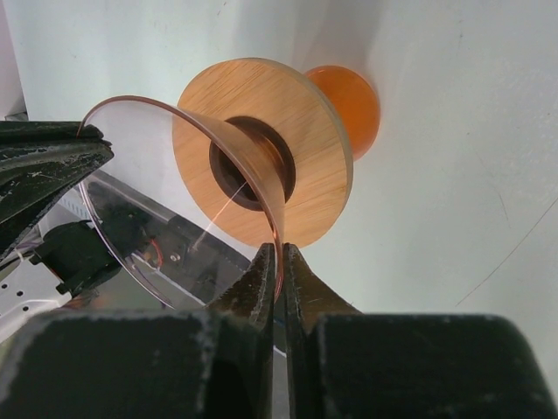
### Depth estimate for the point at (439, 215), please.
Around 30.5cm

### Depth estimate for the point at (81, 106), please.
Around 48.0cm

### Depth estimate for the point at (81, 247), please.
Around 43.6cm

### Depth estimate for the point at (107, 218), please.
Around 19.0cm

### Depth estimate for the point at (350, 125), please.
Around 26.9cm

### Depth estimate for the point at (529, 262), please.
Around 28.6cm

